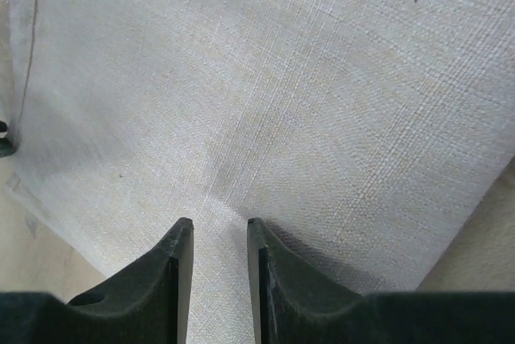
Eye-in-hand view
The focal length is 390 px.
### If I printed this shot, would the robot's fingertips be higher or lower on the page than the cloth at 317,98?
lower

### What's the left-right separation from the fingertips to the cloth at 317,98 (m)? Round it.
right by 0.03

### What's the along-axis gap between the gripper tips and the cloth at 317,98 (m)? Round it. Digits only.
0.02

